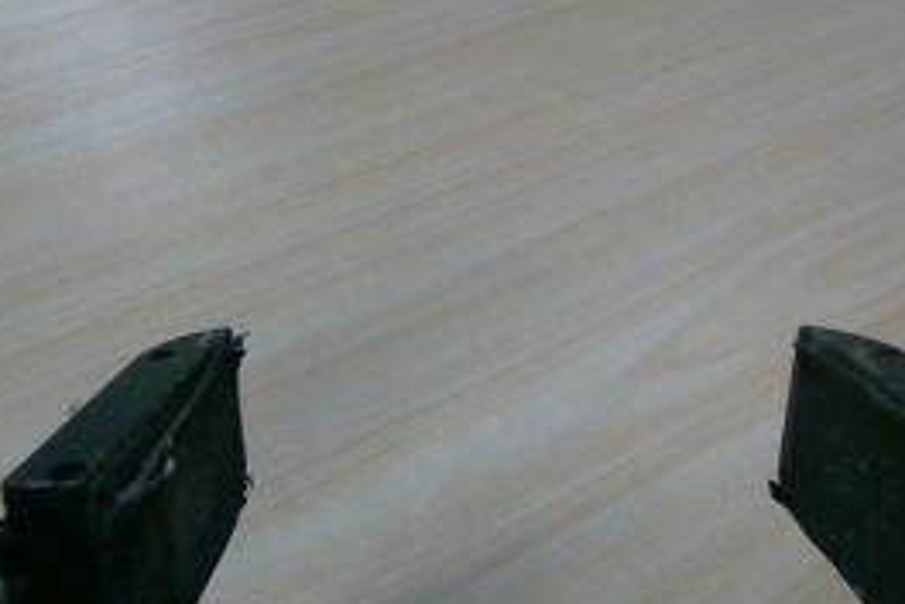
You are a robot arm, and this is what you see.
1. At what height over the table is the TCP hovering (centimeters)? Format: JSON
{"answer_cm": 4.1}
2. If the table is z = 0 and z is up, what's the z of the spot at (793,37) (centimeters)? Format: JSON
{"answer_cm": 0.0}
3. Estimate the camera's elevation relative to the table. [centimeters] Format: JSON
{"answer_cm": 13.7}
